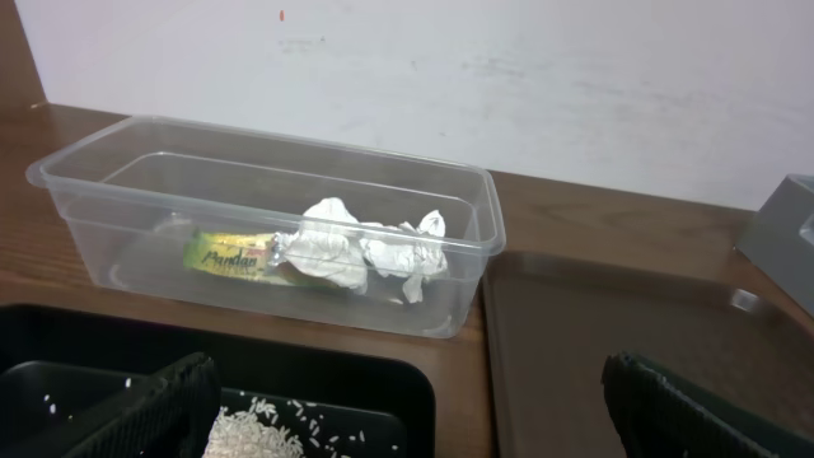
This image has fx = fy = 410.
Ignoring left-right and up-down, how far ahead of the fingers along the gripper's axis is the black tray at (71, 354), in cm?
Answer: approximately 12.3 centimetres
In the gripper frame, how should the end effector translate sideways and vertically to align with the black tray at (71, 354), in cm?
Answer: 21.1 centimetres to the left, 11.0 centimetres down
